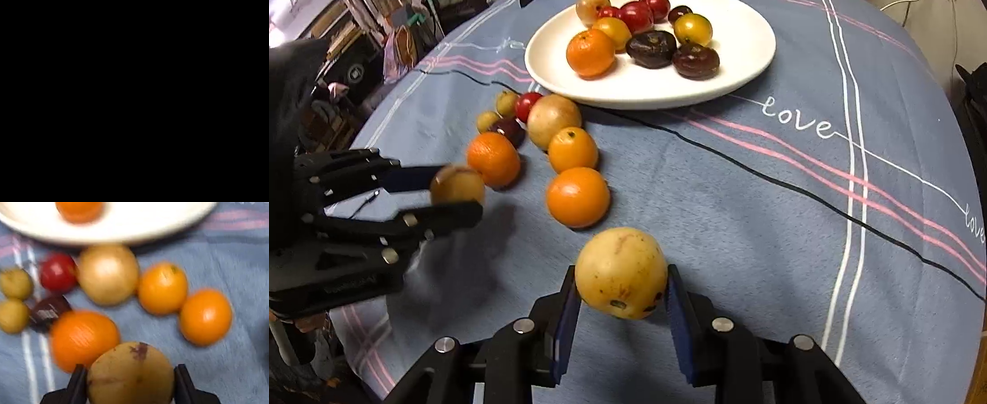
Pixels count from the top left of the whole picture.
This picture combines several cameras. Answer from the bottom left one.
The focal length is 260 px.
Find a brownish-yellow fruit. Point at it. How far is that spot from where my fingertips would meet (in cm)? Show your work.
Where the fingertips would meet: pixel (128, 371), depth ≈ 13.1 cm
Brownish-yellow fruit: pixel (131, 384), depth ≈ 10.2 cm
Forward = object depth - fingertip depth = 10.2 - 13.1 = -2.9 cm
Right of the fingertips ≈ 0.1 cm
Down from the fingertips ≈ -0.2 cm
Total distance = √(forward² + right² + down²) = √((-2.9)² + 0.1² + (-0.2)²) = 2.9 cm
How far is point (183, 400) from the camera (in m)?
0.096
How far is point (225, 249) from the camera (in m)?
0.225
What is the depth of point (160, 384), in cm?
10.6
